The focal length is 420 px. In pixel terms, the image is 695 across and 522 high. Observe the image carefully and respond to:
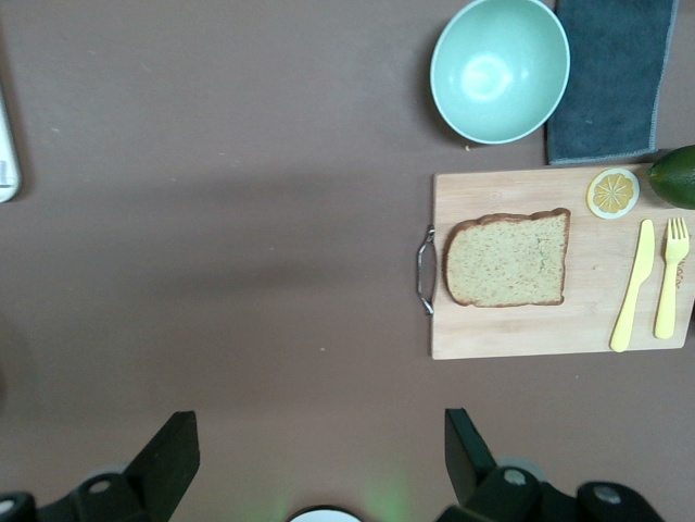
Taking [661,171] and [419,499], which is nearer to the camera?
[661,171]

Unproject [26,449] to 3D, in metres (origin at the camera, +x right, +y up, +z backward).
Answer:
(-0.457, -0.264, -0.589)

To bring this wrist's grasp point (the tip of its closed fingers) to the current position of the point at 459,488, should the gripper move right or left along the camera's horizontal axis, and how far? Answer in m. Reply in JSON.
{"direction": "right", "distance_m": 0.045}

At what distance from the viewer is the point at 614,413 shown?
22.94 inches

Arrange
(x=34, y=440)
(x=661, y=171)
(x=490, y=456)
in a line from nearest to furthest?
(x=490, y=456) → (x=661, y=171) → (x=34, y=440)

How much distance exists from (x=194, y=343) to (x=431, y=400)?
0.325 m

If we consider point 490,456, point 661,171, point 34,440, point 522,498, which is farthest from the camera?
point 34,440

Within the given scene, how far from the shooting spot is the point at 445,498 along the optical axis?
2.056 feet

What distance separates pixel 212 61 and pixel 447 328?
412 millimetres

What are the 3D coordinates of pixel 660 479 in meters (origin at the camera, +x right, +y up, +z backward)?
(0.461, -0.320, -0.618)

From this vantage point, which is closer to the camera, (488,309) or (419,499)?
(488,309)

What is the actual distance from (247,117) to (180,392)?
14.47 inches

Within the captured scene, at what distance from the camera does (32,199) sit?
484mm

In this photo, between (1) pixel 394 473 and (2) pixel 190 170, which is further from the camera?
(1) pixel 394 473

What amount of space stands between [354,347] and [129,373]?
0.988 feet

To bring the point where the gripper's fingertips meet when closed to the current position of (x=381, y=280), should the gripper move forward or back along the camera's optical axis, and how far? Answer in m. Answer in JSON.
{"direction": "forward", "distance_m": 0.358}

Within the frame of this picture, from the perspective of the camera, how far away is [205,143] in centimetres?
46.8

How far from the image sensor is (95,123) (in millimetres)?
460

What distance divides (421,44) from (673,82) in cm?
28.2

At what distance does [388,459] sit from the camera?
0.604m

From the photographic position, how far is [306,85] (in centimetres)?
45.2

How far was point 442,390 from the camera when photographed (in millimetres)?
569

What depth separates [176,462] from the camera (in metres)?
0.131

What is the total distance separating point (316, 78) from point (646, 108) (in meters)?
0.365

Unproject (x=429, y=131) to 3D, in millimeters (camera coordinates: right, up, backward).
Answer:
(89, 147, -469)

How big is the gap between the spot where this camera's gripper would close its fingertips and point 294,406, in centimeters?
43.7

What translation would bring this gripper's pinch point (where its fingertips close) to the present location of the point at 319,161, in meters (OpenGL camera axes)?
(-0.023, 0.174, -0.313)
